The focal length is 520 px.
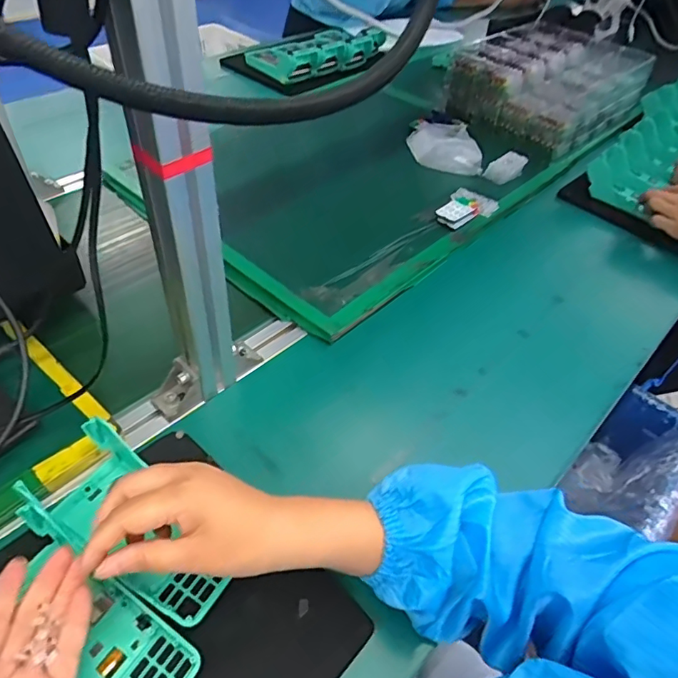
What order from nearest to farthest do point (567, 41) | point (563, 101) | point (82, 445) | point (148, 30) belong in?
1. point (148, 30)
2. point (82, 445)
3. point (563, 101)
4. point (567, 41)

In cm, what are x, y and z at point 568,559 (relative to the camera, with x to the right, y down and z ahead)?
(15.1, 14.5, 34.1)

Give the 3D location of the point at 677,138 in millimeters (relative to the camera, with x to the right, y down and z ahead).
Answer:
(689, -408, 1054)

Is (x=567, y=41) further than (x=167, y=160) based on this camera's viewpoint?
Yes

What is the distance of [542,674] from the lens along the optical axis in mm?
300

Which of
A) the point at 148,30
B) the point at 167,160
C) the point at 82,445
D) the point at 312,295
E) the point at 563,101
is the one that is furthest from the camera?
the point at 563,101

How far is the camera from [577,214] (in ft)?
2.680

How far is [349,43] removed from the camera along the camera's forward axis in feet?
3.602

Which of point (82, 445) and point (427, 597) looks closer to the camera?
point (427, 597)

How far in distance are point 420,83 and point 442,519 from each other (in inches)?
45.20

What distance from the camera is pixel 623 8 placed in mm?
1385

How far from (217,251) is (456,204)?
1.481ft

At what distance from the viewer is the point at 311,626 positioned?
389 mm

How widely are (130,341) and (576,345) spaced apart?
0.546 metres

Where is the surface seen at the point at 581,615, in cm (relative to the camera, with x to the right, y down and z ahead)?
(14.9, 17.0, 31.8)

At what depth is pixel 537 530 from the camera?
1.251ft

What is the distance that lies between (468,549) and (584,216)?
64.2 centimetres

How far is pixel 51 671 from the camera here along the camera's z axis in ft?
1.029

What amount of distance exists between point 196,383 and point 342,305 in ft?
0.652

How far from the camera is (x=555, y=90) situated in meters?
0.935

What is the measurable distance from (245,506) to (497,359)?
43.4 cm

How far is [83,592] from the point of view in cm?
33.7

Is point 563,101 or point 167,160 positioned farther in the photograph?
point 563,101
